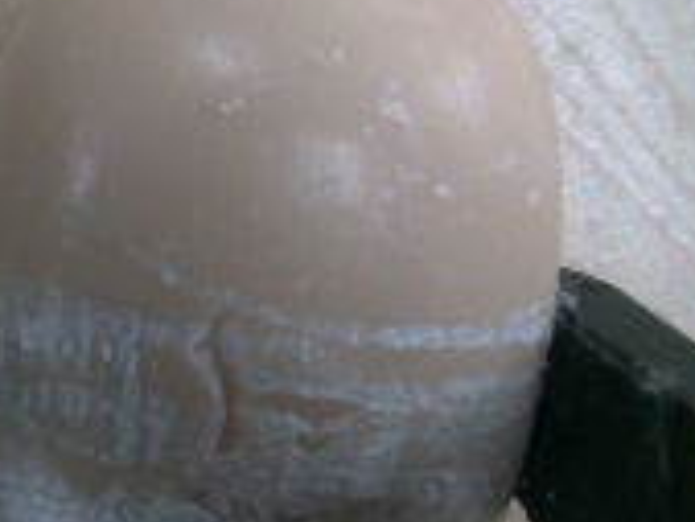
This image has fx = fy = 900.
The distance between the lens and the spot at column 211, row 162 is 66 mm.
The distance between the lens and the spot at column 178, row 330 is 68 mm.
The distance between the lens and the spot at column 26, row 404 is 71 mm.
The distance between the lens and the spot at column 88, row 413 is 70 mm.
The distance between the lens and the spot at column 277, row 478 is 73 mm.
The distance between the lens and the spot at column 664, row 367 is 81 mm.
